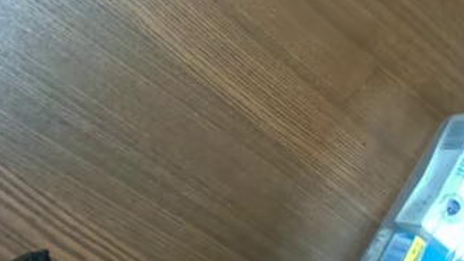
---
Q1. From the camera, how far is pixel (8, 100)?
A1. 11.6 in.

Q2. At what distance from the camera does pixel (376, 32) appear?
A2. 14.3 in.

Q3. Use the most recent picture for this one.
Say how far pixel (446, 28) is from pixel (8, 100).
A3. 13.6 in.

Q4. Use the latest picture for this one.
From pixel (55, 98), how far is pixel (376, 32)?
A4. 9.7 in.

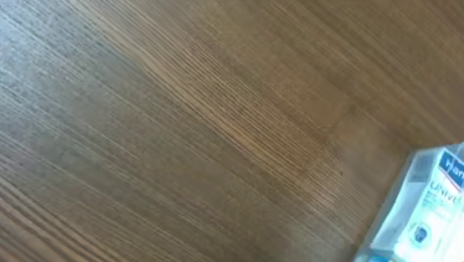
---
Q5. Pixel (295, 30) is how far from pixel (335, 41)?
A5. 1.6 in.

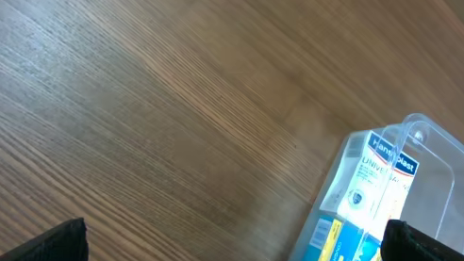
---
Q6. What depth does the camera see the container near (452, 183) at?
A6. 14.5 in.

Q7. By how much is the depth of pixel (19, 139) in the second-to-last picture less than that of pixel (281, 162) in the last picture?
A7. 2.5 in.

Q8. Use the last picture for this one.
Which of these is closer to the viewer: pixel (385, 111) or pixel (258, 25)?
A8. Pixel (258, 25).

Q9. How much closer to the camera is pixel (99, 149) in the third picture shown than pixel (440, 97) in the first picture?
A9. 3.3 in.

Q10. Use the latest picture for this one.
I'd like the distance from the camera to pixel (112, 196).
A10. 11.5 in.

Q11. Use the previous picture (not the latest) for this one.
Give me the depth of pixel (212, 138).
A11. 12.9 in.

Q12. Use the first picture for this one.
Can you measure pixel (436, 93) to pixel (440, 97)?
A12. 0.2 in.

